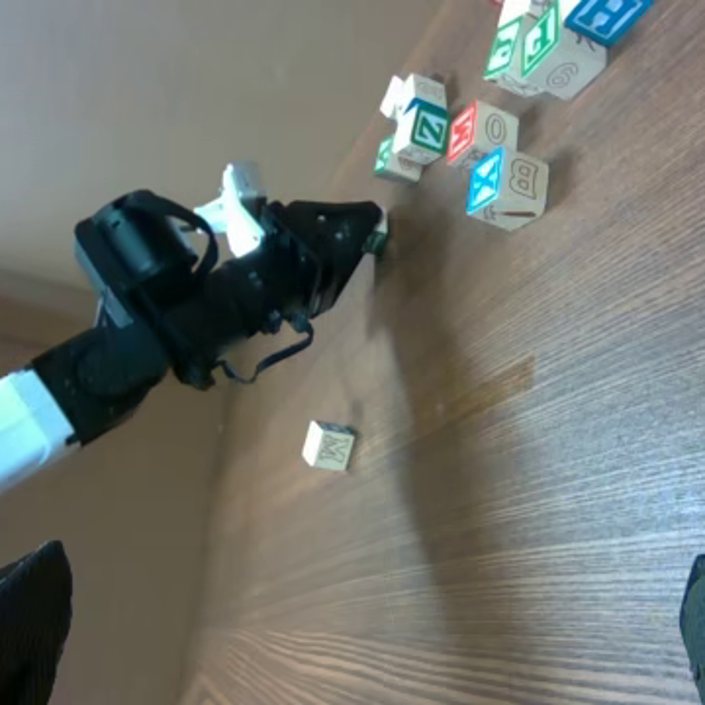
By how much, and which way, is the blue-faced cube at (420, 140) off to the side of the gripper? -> 2.8 cm right
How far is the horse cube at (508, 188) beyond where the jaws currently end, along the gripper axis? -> around 25.7 cm
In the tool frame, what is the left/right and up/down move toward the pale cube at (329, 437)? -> 3.9 cm left, 19.4 cm down
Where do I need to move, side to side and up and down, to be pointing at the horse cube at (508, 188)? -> 6.5 cm right, 1.2 cm up
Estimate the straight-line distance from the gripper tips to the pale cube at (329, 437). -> around 40.0 cm
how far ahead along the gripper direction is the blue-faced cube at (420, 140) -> around 41.1 cm
